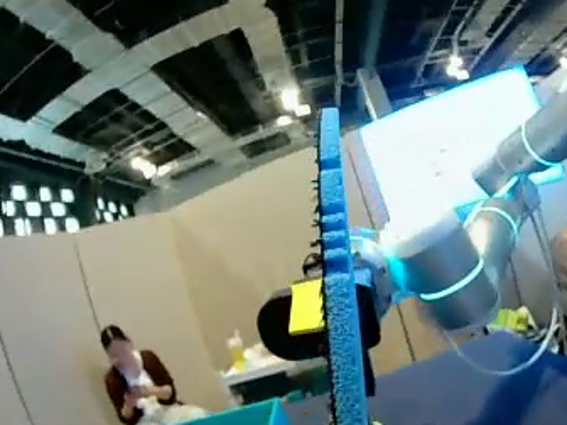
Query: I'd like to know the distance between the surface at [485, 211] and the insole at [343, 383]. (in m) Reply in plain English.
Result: Straight line: 0.61 metres.
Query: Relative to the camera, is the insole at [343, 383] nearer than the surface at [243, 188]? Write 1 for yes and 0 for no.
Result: 1
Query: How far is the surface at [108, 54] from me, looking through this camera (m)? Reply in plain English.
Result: Depth: 3.90 metres.
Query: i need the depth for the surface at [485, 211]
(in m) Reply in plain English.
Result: Roughly 0.57 metres.
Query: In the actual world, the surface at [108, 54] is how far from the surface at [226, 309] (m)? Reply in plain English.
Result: About 3.62 metres.
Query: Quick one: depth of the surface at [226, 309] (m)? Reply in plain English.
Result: Roughly 2.65 metres from the viewpoint.
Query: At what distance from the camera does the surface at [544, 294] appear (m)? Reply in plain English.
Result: 1.73 metres from the camera.
